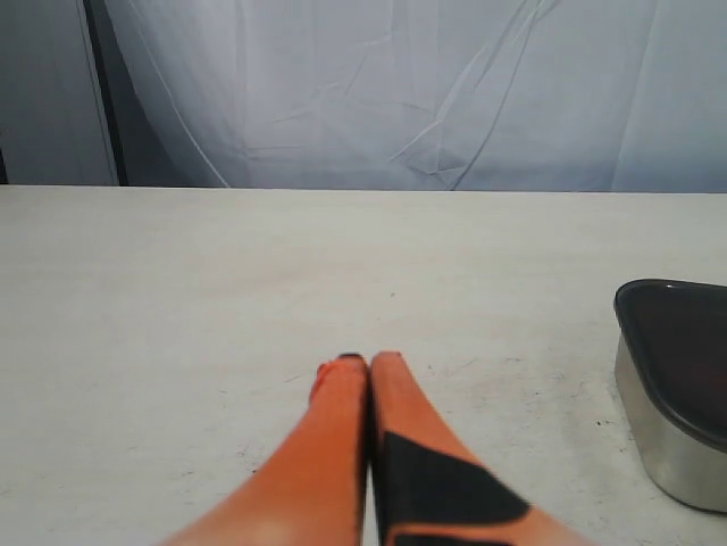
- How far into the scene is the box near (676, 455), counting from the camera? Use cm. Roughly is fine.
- About 31 cm
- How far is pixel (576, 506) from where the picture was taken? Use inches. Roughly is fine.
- About 13 in
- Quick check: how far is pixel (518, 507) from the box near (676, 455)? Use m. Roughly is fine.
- About 0.31 m
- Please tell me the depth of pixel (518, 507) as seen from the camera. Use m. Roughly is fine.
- About 0.07 m
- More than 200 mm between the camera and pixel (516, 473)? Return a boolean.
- True
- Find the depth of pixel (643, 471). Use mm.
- About 345 mm
